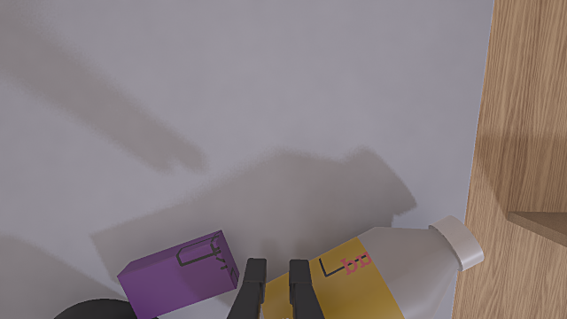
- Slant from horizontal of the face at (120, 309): 90 degrees
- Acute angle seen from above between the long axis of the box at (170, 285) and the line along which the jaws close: 21 degrees
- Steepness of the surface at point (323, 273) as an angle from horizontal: 71 degrees
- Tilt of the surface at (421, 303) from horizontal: 2 degrees
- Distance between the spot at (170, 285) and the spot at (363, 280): 4.6 in
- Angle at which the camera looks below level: 81 degrees
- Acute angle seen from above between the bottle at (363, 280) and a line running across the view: 28 degrees
